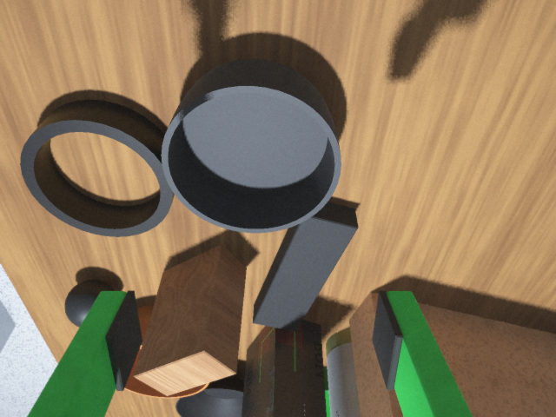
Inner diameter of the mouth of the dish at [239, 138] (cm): 9.1
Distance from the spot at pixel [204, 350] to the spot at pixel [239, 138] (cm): 13.2
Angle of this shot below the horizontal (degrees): 49
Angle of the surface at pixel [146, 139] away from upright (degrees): 0
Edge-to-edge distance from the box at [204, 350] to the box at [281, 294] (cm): 1.8
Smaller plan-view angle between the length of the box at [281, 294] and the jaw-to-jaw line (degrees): 74
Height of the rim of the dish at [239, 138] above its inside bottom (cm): 3.2
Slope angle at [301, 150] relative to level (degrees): 0
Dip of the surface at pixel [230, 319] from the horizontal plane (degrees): 90
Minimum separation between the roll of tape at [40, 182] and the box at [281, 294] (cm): 8.5
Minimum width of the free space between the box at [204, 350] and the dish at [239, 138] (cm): 5.6
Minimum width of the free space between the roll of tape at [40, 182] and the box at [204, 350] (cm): 5.4
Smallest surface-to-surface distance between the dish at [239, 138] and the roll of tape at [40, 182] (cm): 0.6
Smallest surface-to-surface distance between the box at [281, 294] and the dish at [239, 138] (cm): 1.1
